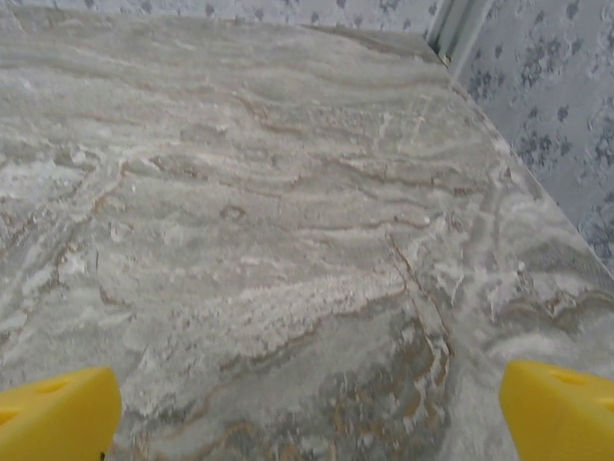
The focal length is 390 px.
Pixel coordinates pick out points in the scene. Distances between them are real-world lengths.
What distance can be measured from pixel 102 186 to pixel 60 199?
0.91 inches

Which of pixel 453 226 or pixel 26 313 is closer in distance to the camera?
pixel 26 313

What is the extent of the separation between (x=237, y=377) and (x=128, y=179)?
0.460 ft

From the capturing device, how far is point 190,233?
0.220m

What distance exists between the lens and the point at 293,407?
169mm

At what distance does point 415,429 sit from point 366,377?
0.030 m

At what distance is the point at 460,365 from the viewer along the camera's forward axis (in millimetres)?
194

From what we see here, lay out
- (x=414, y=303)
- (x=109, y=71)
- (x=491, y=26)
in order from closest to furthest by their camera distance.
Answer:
(x=414, y=303) → (x=109, y=71) → (x=491, y=26)

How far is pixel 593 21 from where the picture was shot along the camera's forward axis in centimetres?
32.3

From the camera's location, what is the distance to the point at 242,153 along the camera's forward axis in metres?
0.270

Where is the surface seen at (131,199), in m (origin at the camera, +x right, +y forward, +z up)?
(-0.103, 0.229, 0.018)

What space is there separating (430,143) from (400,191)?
0.069 metres

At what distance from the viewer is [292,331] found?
0.192 meters

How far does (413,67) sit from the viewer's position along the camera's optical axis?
392 mm

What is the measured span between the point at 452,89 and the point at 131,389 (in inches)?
14.28

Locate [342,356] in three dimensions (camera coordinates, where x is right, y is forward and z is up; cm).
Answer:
(1.7, 18.7, -6.0)

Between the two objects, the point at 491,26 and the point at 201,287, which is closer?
the point at 201,287

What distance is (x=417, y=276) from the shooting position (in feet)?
0.738

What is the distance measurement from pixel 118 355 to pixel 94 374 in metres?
0.096

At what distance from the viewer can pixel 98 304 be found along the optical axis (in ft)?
0.607

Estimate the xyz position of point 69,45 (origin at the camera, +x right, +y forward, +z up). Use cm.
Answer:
(-19.7, 32.3, 15.4)

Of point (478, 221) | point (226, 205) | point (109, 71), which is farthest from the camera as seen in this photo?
point (109, 71)
